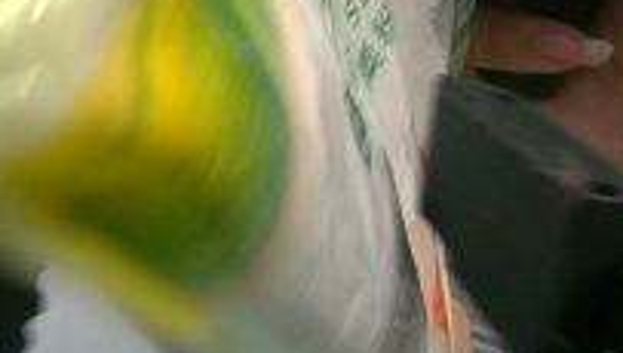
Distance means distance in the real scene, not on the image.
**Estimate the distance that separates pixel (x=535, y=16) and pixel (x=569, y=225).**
116 millimeters

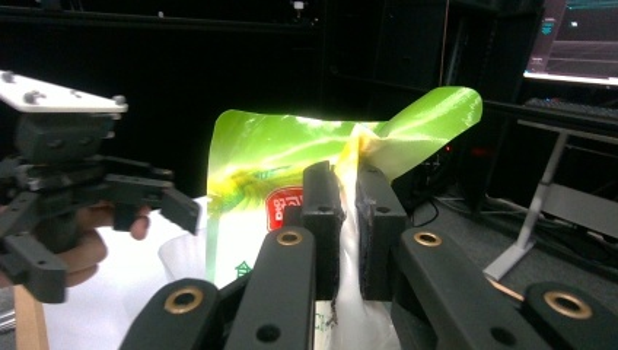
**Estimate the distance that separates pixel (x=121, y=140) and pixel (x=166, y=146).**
159 millimeters

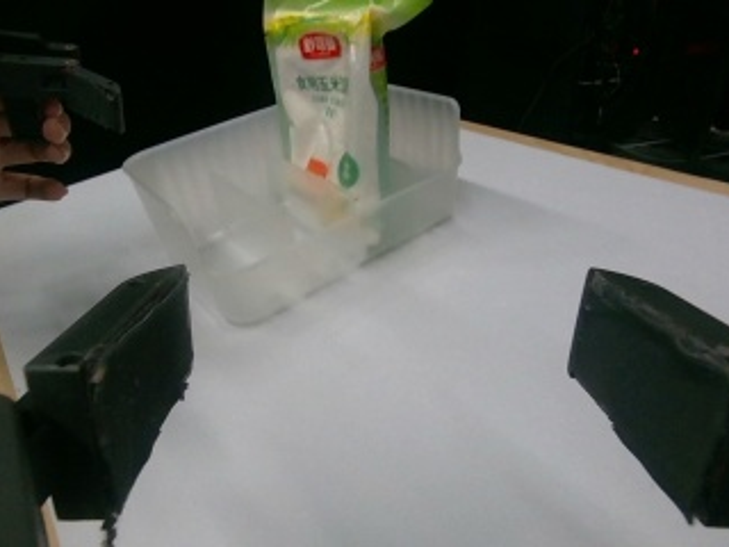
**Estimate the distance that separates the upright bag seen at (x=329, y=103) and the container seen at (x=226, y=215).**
131 millimeters

